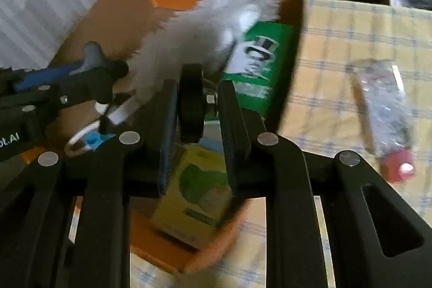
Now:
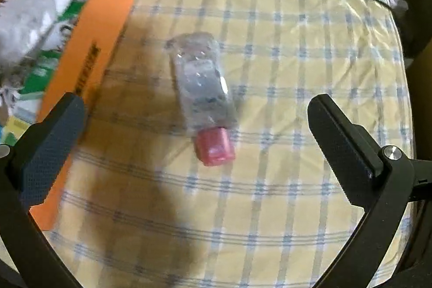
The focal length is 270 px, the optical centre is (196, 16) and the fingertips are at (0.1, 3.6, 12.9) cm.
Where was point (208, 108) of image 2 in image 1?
[393, 131]
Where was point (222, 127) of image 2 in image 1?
[407, 148]
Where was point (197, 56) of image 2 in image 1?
[388, 83]
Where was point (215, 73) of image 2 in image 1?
[399, 98]
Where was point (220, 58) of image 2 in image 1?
[400, 84]
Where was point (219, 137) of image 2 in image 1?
[409, 157]
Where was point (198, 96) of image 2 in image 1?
[386, 120]
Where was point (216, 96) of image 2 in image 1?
[399, 119]
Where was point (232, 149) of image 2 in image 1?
[414, 167]
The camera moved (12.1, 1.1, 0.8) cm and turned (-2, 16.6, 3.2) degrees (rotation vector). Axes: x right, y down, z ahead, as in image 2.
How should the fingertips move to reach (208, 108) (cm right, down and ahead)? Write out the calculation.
Same point in image 1: (393, 131)
Lens distortion: too large to triangulate
Depth by eye: about 21.9 cm
Right of the camera: about 1.0 cm
Down from the camera: about 7.8 cm
From the fingertips = (right, down, depth) - fingertips = (1.0, 7.8, 21.9) - (0.1, 3.6, 12.9) = (0.9, 4.2, 9.0) cm
Would closing now pinch that exact spot? no
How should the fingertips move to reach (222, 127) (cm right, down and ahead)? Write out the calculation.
Same point in image 1: (407, 148)
Lens distortion: too large to triangulate
Depth by eye: about 20.8 cm
Right of the camera: about 2.2 cm
Down from the camera: about 9.1 cm
From the fingertips = (right, down, depth) - fingertips = (2.2, 9.1, 20.8) - (0.1, 3.6, 12.9) = (2.1, 5.5, 7.9) cm
Would closing now pinch that exact spot? no
